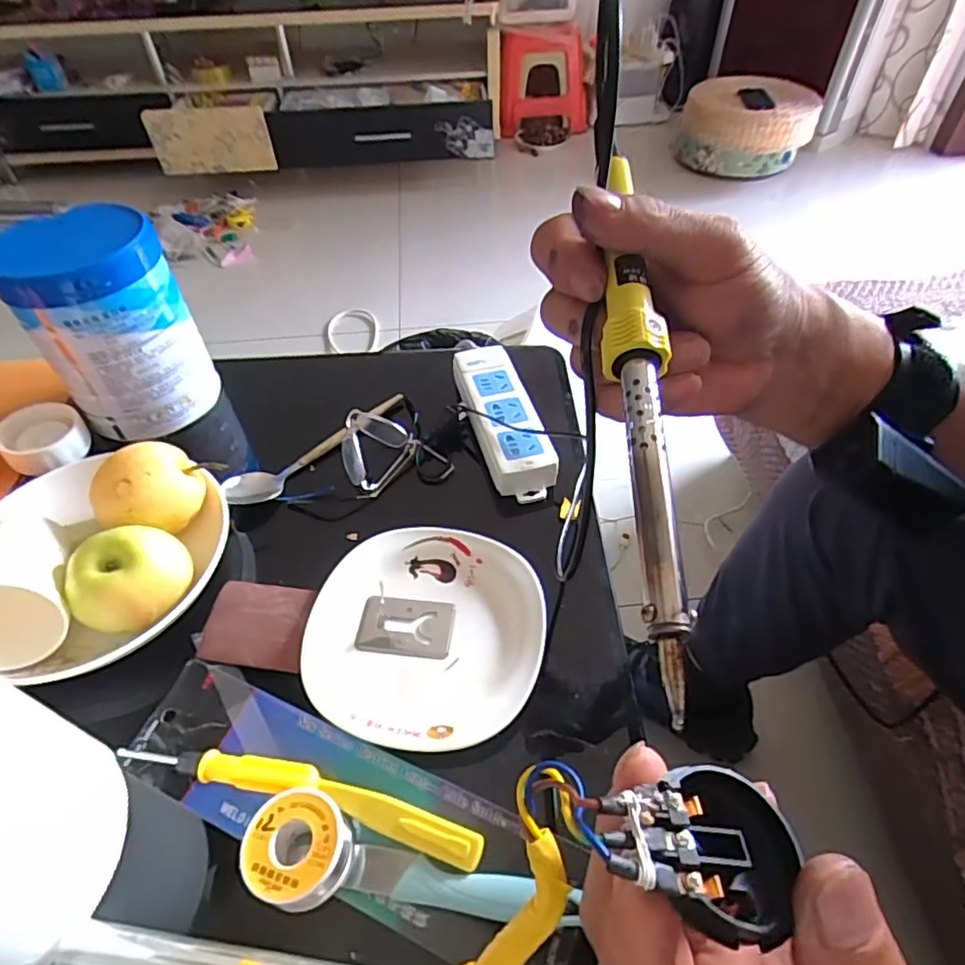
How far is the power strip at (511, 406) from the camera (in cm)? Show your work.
Edge pixels: (476, 347), (536, 501)
Physical size parallel to the image plane: about 15.9 cm
Apparent size = sqrt((536 - 476)^2 + (501 - 347)^2) = 165 px
Focal length: about 590 px
Depth = focal length * physical size / apparent size = 590 * 15.9 / 165 = 56.9 cm
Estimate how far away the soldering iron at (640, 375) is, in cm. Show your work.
Edge pixels: (625, 159), (671, 724)
Physical size parallel to the image plane: about 20.0 cm
Apparent size = sqrt((671 - 625)^2 + (724 - 159)^2) = 567 px
Depth = focal length * physical size / apparent size = 590 * 20.0 / 567 = 20.8 cm
